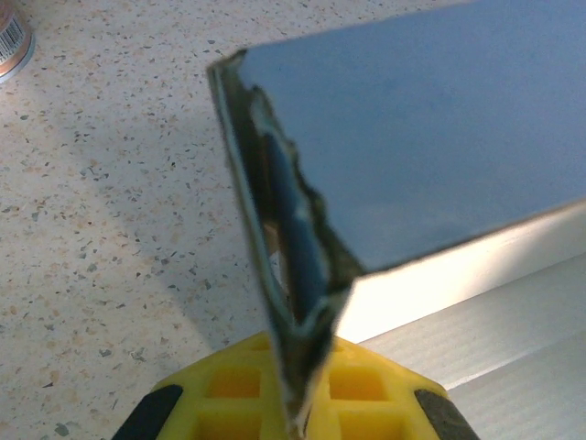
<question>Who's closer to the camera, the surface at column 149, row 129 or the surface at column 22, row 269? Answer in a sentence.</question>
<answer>Of the surface at column 149, row 129 and the surface at column 22, row 269, nearest the camera position is the surface at column 22, row 269.</answer>
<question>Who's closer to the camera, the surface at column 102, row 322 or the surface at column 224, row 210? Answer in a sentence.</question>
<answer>Of the surface at column 102, row 322 and the surface at column 224, row 210, nearest the camera position is the surface at column 102, row 322.</answer>
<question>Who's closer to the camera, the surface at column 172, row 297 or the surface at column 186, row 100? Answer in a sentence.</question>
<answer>Of the surface at column 172, row 297 and the surface at column 186, row 100, nearest the camera position is the surface at column 172, row 297.</answer>
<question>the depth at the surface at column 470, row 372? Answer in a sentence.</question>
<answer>In camera coordinates, the surface at column 470, row 372 has a depth of 15.1cm.</answer>
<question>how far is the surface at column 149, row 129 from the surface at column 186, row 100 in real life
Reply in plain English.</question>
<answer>Straight-line distance, the surface at column 186, row 100 to the surface at column 149, row 129: 2.7cm.</answer>
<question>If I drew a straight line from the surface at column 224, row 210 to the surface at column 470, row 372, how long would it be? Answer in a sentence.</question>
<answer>A straight line from the surface at column 224, row 210 to the surface at column 470, row 372 would be 13.0cm long.</answer>
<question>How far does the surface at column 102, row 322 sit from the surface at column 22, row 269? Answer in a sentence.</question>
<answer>Measured point to point, the surface at column 22, row 269 and the surface at column 102, row 322 are 4.0cm apart.</answer>
